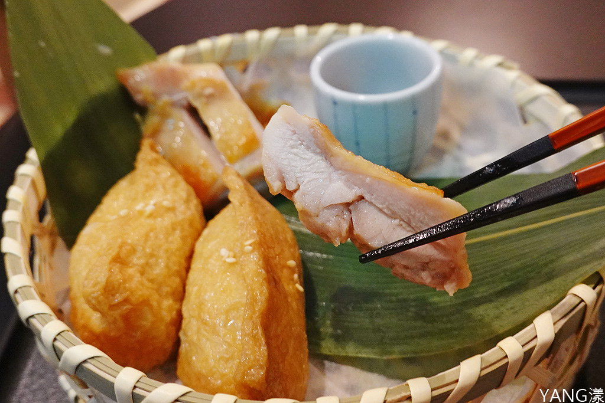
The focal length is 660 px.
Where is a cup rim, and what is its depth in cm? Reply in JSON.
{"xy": [383, 95], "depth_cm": 29.1}
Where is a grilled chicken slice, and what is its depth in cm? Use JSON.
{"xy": [361, 200], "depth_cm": 20.9}
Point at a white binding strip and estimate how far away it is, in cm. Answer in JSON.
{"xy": [541, 338], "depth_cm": 20.4}
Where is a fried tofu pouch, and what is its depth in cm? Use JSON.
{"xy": [136, 263], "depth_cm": 24.4}
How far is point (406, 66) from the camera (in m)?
0.327
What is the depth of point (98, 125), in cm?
30.4
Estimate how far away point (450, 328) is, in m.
0.242
